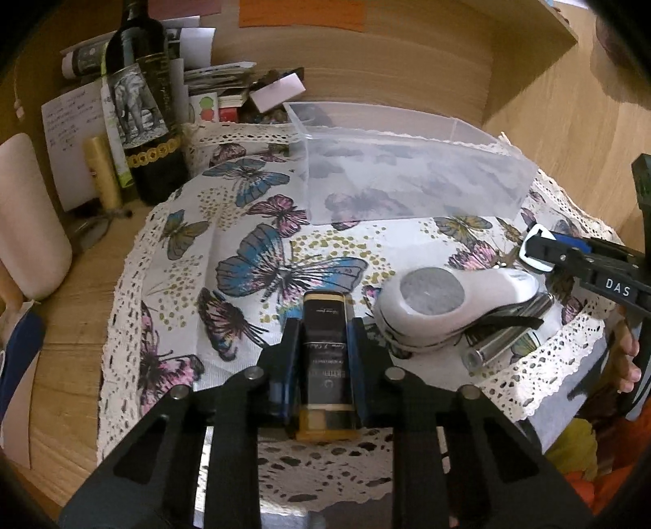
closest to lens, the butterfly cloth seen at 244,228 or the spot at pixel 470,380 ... the spot at pixel 470,380
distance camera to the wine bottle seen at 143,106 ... 15.1 cm
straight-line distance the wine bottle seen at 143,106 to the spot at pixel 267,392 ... 25.5 cm
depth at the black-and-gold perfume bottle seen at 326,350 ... 9.7 cm
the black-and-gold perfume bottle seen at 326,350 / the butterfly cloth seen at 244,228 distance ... 12.3 cm
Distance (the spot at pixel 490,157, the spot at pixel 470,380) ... 18.5 cm
